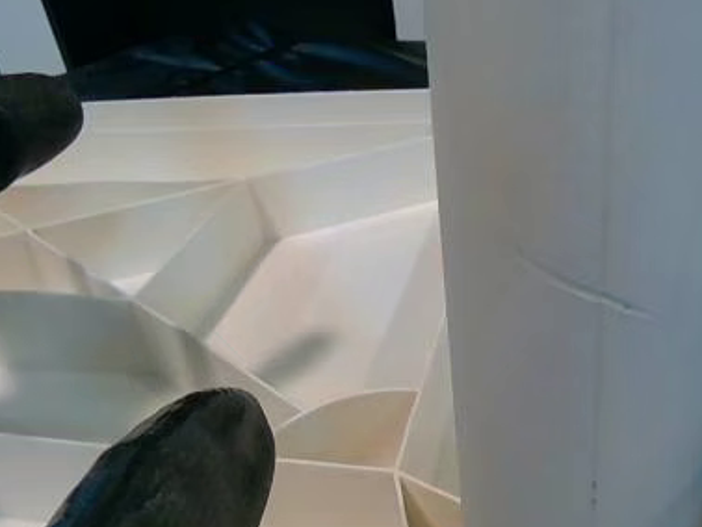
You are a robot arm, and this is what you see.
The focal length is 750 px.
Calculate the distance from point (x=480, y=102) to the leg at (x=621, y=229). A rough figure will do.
0.02 meters
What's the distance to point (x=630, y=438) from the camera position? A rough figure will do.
0.08 meters
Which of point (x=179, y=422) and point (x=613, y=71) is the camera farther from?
point (x=179, y=422)
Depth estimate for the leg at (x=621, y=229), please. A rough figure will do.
0.07 meters
